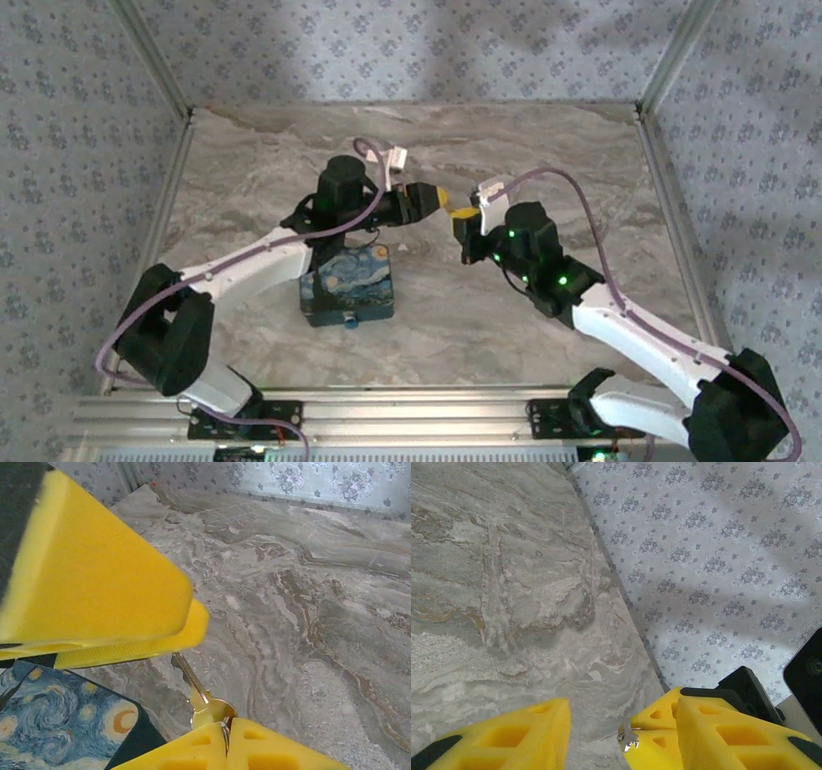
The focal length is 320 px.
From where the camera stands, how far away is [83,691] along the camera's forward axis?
0.289 metres

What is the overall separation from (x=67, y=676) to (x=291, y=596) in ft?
0.918

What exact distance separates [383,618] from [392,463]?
251 mm

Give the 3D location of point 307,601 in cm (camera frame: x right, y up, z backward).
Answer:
(13.2, 1.8, -40.1)

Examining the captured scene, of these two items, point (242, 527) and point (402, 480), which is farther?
point (242, 527)

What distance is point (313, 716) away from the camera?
29.8 centimetres

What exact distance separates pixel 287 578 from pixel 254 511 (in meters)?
0.202

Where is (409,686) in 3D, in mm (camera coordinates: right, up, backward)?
(199, -68, -294)

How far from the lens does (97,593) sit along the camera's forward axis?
63 millimetres

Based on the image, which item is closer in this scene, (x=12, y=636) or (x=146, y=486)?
(x=12, y=636)

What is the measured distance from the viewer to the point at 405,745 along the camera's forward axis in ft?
0.856

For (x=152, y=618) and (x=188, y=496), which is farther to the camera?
(x=188, y=496)

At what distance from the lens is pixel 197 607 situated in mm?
122

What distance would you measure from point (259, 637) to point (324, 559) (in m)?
0.166

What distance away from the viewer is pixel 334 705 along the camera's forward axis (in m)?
0.300

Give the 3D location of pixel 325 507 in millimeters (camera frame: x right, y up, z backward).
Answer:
(209, 190, -540)

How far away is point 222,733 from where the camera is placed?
0.082 metres

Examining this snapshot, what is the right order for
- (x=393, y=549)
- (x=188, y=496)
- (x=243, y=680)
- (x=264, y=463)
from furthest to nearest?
(x=188, y=496)
(x=264, y=463)
(x=393, y=549)
(x=243, y=680)

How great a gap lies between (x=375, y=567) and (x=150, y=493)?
1.750 ft

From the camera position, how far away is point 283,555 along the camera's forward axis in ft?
1.559

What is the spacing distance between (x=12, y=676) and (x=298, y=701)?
28.7cm

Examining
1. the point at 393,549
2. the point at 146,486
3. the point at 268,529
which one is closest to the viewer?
the point at 393,549

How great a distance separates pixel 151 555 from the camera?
0.234ft
